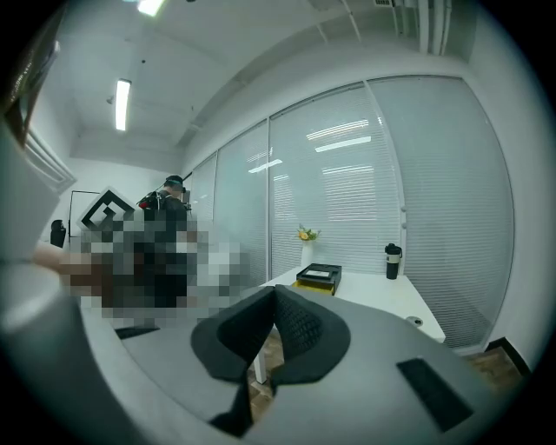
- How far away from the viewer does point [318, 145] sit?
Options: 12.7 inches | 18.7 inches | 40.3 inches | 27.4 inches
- 40.3 inches
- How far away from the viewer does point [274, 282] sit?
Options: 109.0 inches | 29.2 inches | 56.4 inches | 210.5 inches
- 29.2 inches
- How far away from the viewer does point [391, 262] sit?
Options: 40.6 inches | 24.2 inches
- 24.2 inches
